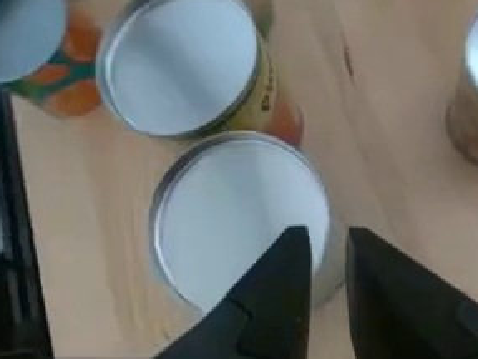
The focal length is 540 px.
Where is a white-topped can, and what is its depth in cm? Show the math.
Location: (239, 190)
Endpoints: (150, 226), (331, 215)
Span in the image = sqrt((331 - 150)^2 + (226 - 215)^2) = 181 px
Real span ≈ 6.8 cm
Depth = focal length * real span / span in the image = 540 * 6.8 / 181 = 20.3 cm
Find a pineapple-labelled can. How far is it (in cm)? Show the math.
Location: (34, 39)
Endpoints: (18, 93), (66, 0)
Span in the image = sqrt((66 - 18)^2 + (93 - 0)^2) = 105 px
Real span ≈ 5.5 cm
Depth = focal length * real span / span in the image = 540 * 5.5 / 105 = 28.3 cm
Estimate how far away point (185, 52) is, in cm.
21.7
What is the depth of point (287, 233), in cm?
10.0
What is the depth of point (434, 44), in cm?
34.3
